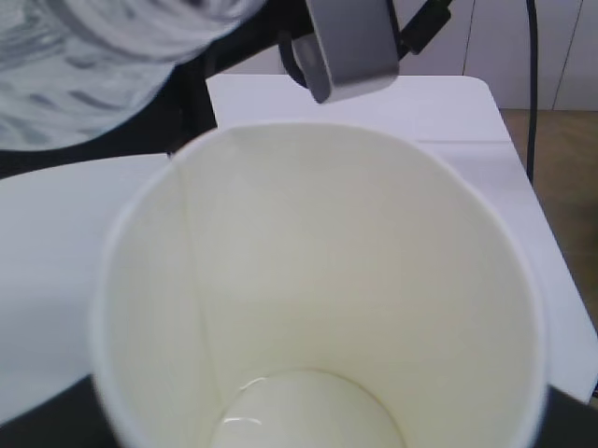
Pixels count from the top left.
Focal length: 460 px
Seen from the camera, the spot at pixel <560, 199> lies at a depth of 1.56 meters.
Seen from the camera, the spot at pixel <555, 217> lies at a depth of 1.49 meters.
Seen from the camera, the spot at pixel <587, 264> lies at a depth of 1.31 meters.
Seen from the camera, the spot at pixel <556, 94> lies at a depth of 1.96 meters.
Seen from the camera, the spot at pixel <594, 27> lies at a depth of 1.79 meters.
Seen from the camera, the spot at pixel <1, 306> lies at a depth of 0.27 meters.
